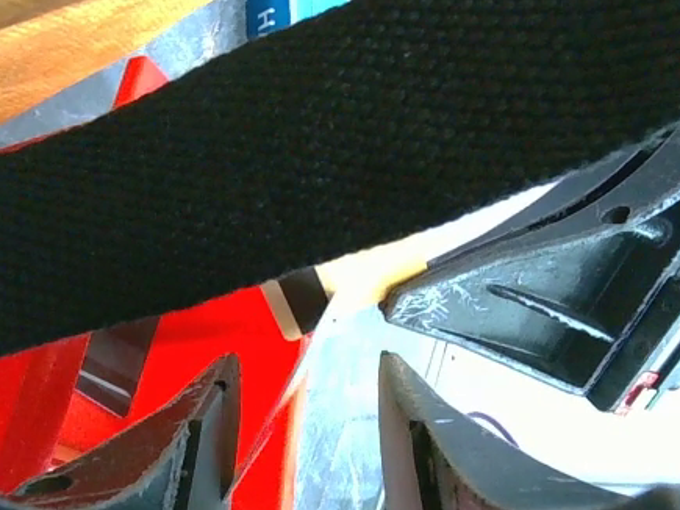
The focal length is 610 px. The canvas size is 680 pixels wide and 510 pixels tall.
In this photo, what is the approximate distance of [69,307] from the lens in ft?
0.263

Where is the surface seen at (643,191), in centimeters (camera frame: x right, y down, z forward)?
(9.8, -2.0, 20.4)

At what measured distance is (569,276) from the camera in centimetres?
21.5

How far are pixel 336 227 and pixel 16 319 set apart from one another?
45 mm

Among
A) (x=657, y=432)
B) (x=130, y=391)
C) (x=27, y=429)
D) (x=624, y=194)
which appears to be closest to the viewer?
(x=27, y=429)

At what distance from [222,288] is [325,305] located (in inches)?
4.50

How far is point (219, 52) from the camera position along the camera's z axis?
359 millimetres

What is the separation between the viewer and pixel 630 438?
2.333 feet

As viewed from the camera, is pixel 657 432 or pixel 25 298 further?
pixel 657 432

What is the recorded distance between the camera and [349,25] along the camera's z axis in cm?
7.5

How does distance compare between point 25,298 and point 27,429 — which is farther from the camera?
point 27,429

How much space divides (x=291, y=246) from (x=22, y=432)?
0.085 meters

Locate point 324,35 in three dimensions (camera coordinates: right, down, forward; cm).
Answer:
(-0.2, -2.7, 7.6)

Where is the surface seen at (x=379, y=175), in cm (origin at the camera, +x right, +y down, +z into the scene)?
(0.5, -0.9, 7.4)

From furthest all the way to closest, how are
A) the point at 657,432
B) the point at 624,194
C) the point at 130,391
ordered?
the point at 657,432, the point at 130,391, the point at 624,194

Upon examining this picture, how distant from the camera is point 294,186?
0.250 ft

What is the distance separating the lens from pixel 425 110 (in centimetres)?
7.2

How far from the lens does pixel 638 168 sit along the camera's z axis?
217mm

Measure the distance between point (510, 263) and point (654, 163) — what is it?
58 millimetres

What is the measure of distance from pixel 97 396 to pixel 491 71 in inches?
8.20

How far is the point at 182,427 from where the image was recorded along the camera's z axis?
94 mm

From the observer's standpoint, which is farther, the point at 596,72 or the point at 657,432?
the point at 657,432
